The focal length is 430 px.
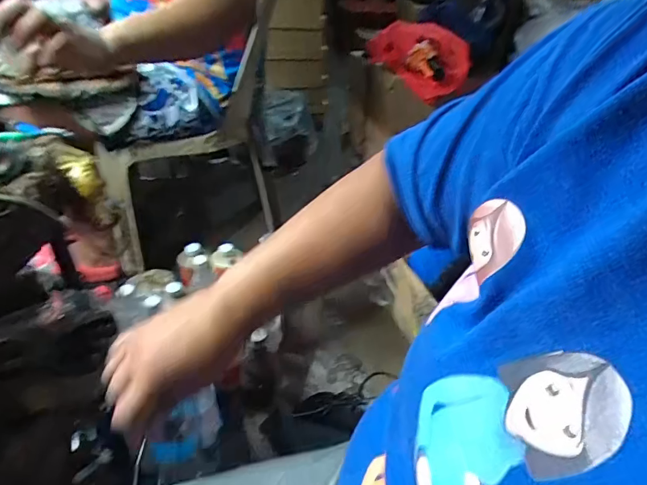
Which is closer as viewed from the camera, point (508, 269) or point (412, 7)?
point (508, 269)

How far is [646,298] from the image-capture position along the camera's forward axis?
0.15 metres

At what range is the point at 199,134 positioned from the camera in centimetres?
94.6

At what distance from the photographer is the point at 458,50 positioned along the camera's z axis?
0.99 m

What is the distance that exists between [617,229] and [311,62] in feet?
6.19

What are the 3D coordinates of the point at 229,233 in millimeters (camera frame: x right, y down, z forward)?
(-308, -31, 1407)

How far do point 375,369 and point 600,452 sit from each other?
837mm

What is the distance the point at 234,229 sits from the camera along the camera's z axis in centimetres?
140.1

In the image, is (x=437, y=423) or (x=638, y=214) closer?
(x=638, y=214)

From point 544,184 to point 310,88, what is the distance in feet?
5.83

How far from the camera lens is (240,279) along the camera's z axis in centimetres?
36.8

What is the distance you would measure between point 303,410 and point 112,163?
0.65 m

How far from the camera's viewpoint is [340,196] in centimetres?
35.8

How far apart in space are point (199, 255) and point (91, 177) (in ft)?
1.56

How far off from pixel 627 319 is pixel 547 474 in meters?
0.06

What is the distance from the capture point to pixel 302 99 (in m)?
1.82

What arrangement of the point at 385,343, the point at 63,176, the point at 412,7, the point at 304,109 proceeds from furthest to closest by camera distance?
the point at 412,7 > the point at 304,109 > the point at 385,343 > the point at 63,176

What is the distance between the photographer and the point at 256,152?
110.0 centimetres

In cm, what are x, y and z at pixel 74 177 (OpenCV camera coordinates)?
(-29.0, -7.6, 50.4)

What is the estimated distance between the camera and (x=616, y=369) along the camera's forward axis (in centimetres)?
15.4

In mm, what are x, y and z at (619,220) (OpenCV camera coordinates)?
(116, -9, 168)

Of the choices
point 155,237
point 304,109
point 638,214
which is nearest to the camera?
point 638,214

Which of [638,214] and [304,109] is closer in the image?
[638,214]
